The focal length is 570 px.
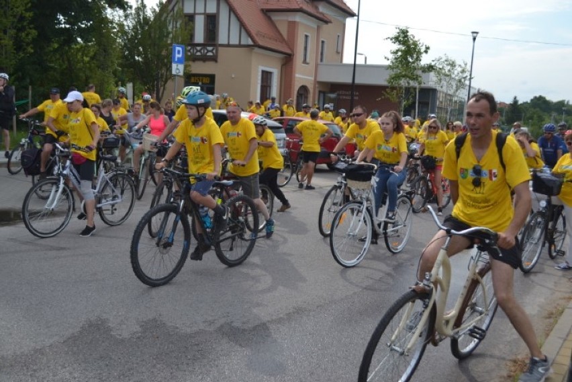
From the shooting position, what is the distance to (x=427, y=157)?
36.4 ft

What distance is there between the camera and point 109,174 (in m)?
8.32

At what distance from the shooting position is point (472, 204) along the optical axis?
4.10m

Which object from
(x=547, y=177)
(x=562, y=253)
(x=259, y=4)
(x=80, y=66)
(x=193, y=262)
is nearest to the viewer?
(x=547, y=177)

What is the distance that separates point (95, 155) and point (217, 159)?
2666 millimetres

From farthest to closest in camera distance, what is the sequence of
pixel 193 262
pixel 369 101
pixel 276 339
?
pixel 369 101 > pixel 193 262 > pixel 276 339

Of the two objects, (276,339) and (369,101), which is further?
(369,101)

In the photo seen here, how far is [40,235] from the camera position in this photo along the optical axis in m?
7.48

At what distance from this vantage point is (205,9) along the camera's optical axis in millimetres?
35969

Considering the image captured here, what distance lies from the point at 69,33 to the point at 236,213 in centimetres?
2184

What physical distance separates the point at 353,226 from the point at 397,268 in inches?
32.2

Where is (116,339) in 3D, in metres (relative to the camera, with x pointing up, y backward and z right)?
(-1.16, -4.49, -1.33)

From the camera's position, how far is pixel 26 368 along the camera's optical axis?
3930 millimetres

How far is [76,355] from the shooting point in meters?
4.18

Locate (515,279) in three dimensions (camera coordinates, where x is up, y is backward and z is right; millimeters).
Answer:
(-1111, -7227, 2894)

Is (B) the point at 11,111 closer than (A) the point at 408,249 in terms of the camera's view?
No

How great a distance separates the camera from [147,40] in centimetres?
3112

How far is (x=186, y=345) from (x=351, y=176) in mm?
3358

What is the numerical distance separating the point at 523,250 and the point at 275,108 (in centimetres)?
1811

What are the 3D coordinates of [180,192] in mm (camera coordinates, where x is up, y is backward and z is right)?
(-11, -6184, -1139)

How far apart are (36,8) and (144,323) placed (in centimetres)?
2234

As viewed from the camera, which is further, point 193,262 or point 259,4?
point 259,4

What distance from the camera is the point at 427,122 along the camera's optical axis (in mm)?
12977
